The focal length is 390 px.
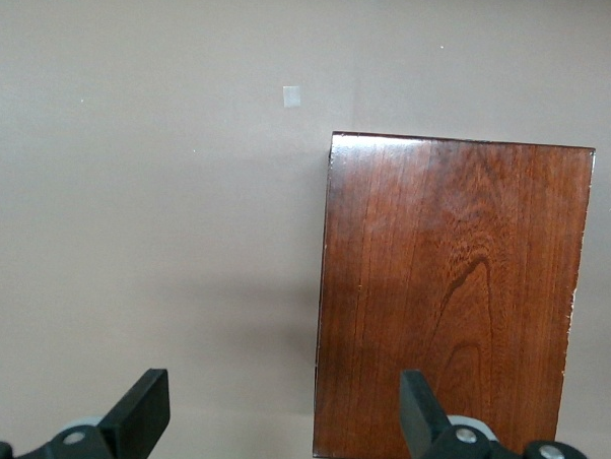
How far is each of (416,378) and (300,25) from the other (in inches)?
22.12

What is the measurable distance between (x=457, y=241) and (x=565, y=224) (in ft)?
0.355

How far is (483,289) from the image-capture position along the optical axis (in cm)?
39.3

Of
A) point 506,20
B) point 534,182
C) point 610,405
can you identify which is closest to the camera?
point 534,182

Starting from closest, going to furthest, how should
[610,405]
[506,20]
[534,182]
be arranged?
[534,182] < [506,20] < [610,405]

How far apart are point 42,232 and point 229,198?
303mm

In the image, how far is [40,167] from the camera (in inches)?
23.89

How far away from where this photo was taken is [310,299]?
2.017ft

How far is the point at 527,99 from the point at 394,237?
362 millimetres

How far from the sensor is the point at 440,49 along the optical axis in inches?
22.49

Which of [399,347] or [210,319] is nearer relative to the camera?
[399,347]

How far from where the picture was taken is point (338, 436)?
41.3cm

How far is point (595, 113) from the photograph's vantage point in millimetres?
573

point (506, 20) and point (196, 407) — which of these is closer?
point (506, 20)

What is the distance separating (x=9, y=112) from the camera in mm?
599

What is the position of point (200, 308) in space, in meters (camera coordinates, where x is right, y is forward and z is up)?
(-0.166, 0.622, -0.125)

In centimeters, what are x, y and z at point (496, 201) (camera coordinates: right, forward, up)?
(18.9, 38.4, 2.7)

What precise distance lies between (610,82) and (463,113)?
216mm

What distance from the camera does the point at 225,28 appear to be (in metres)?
0.577

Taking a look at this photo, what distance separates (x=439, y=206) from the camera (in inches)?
15.20

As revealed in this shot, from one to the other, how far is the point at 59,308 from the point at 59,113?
1.001 feet

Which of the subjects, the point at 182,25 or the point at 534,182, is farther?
the point at 182,25

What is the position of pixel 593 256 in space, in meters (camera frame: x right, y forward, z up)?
(0.442, 0.593, -0.041)
